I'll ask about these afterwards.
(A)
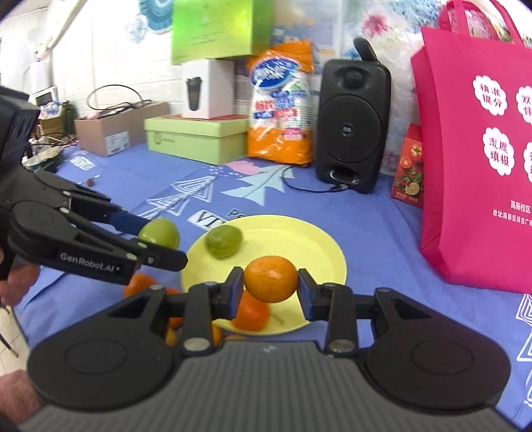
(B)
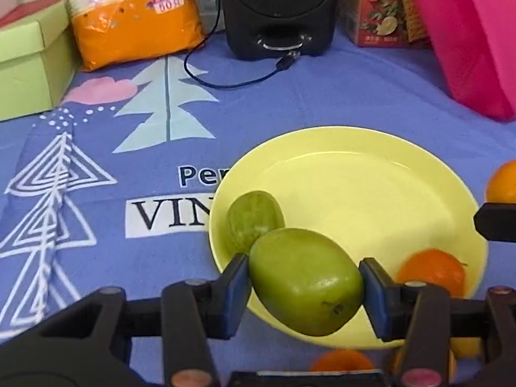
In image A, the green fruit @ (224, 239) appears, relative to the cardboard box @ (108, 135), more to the right.
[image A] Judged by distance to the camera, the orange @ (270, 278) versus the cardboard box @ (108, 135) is closer.
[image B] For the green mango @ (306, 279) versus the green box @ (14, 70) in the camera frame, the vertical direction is down.
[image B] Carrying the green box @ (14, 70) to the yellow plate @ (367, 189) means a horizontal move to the right in the frame.
